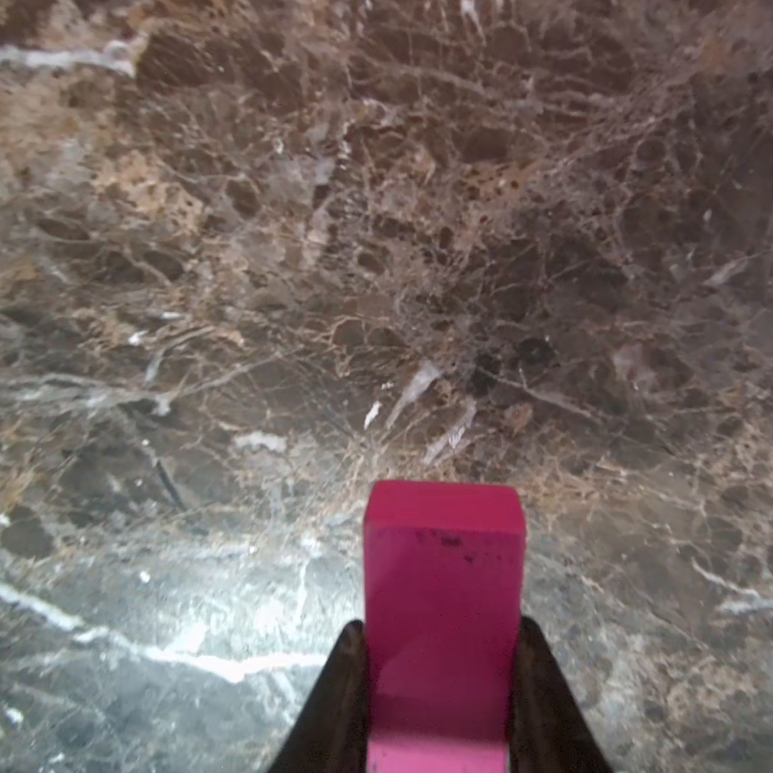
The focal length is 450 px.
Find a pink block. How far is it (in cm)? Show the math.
Location: (441, 531)
Edges: (365, 626), (517, 626)
Size in pixels = 517 − 365 = 152 px
Physical size ≈ 2.7 cm
Depth = focal length × physical size / size in pixels = 450 × 2.7 / 152 = 8.0 cm
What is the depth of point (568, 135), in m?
0.130
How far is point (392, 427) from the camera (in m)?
0.140
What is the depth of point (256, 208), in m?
0.131
